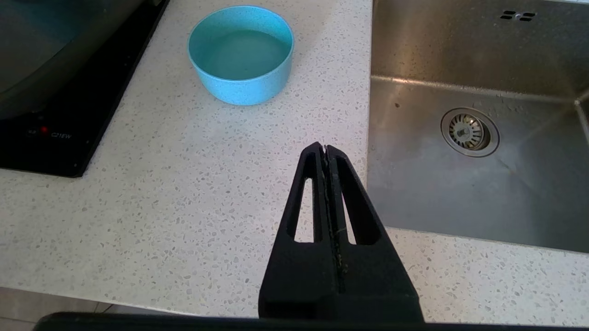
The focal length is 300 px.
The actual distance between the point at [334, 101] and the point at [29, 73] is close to 29 cm.
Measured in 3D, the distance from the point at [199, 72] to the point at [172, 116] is 7 cm.
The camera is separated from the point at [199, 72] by 30 cm.
